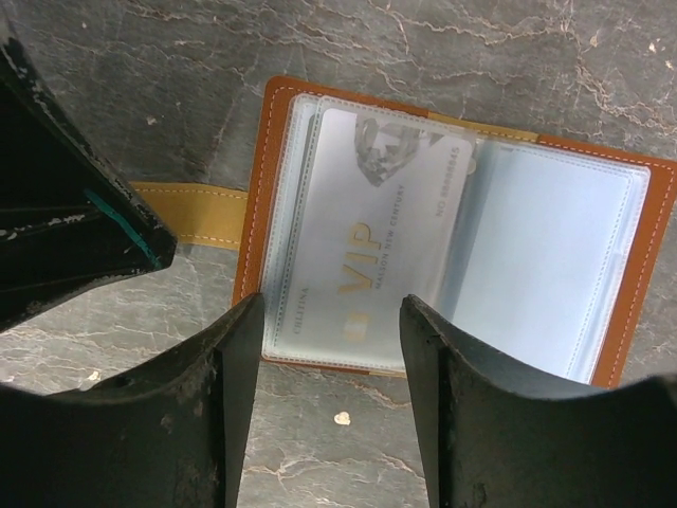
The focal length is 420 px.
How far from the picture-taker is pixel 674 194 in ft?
0.546

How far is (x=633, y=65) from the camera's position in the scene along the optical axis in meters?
0.161

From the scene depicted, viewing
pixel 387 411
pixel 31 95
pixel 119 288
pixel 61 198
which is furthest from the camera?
pixel 387 411

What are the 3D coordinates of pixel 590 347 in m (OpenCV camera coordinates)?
(0.105, 0.038, 0.169)

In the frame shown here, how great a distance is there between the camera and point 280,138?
14.2 cm

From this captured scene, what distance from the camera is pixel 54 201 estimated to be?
0.096m

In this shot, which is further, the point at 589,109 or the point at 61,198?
the point at 589,109

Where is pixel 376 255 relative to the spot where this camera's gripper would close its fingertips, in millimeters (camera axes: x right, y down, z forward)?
(16, -18, 1)

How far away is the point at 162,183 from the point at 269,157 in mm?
38

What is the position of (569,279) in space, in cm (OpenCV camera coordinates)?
(9.0, 0.9, 16.0)

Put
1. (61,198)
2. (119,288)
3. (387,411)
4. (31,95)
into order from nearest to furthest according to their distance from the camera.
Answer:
(31,95) < (61,198) < (119,288) < (387,411)

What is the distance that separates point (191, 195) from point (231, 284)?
0.035 m

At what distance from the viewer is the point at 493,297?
0.158 metres

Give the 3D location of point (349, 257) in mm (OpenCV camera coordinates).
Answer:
(5, 1, 149)

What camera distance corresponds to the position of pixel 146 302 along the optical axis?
0.498 feet

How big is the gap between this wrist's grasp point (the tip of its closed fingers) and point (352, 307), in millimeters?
9

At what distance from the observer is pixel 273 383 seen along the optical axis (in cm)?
16.6

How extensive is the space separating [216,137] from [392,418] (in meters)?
0.134

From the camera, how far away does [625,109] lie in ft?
0.541

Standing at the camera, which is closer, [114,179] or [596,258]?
[114,179]

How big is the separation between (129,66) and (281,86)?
0.164 ft

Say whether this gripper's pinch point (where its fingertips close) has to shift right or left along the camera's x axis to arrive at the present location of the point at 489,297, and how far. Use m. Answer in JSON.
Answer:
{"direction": "right", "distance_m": 0.061}

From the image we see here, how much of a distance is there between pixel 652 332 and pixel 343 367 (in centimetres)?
14.5

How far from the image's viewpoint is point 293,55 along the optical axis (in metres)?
0.142

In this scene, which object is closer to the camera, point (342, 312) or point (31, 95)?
point (31, 95)

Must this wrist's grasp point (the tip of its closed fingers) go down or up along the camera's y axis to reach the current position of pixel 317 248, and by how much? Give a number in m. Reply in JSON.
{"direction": "up", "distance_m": 0.020}

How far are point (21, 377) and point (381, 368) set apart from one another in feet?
0.439
